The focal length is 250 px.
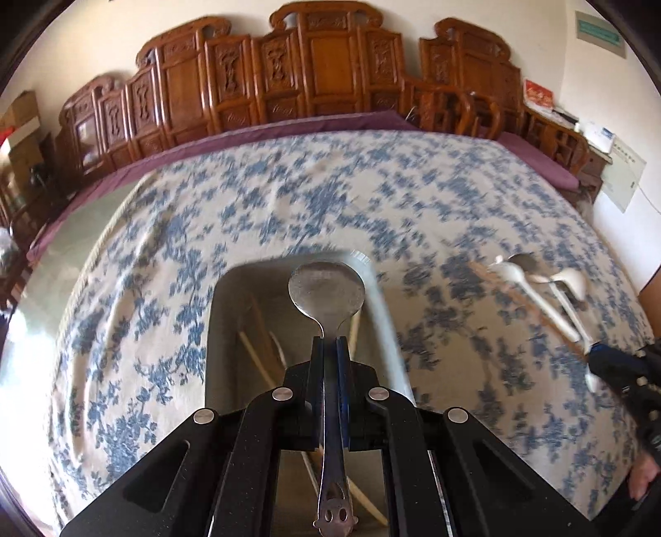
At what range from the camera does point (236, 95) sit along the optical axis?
87.5 cm

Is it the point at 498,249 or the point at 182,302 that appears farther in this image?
the point at 498,249

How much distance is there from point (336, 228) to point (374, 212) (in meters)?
0.061

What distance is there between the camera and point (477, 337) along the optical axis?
20.2cm

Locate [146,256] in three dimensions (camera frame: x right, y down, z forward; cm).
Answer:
(-25.3, -3.4, 28.4)

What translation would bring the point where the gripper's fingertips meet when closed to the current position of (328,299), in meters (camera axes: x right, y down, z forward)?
(-0.001, -0.024, 0.012)

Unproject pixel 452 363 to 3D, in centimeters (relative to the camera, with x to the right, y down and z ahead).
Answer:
(10.4, 7.0, 19.0)

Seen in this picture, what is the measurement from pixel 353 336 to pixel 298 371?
11.4 cm

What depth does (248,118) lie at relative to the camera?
3.138 ft

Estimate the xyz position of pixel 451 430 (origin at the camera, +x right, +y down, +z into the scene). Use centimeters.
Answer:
(3.5, 4.3, 5.8)

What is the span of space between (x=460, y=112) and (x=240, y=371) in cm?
94.2

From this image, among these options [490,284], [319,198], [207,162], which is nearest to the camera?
[490,284]

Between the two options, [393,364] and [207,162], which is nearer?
[393,364]

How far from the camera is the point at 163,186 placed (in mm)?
411

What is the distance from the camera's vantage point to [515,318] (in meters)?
0.210

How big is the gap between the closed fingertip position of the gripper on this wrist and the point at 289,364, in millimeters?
80

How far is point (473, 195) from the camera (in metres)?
0.351

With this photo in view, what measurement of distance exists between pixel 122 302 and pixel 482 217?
1.625 ft

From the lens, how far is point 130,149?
2.947ft

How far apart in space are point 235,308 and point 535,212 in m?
0.483

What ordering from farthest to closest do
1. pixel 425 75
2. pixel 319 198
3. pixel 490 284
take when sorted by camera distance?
pixel 425 75 > pixel 319 198 > pixel 490 284

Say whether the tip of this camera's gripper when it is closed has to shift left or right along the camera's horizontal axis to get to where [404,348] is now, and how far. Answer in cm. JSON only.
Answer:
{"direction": "right", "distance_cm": 6.3}

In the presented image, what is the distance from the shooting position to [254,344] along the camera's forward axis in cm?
20.8

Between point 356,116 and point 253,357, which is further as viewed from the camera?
point 356,116

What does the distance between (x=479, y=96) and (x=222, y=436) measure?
3.321 feet

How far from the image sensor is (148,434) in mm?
150

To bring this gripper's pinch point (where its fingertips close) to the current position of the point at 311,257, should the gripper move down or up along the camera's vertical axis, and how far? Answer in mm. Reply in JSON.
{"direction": "up", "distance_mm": 54}
